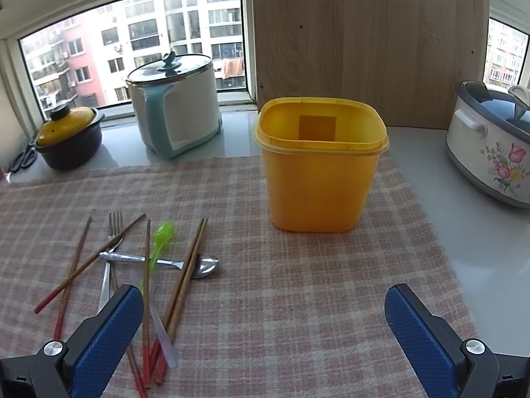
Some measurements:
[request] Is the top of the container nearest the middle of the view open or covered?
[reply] Its top is open.
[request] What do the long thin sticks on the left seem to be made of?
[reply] They seem to be made of wood.
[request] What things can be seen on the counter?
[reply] chopsticks, fork, spoons, container, pots, cloth
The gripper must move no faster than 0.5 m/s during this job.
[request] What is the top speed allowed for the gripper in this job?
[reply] The gripper may move at up to 0.5 m/s.
[request] what length is the yellow tub @ (x=320, y=168)
Report lengths in centimeters.
[reply] Approximately 17.5 cm.
[request] Can I get the width of the yellow tub @ (x=320, y=168)? Report lengths in centimeters.
[reply] Approximately 12.2 cm.
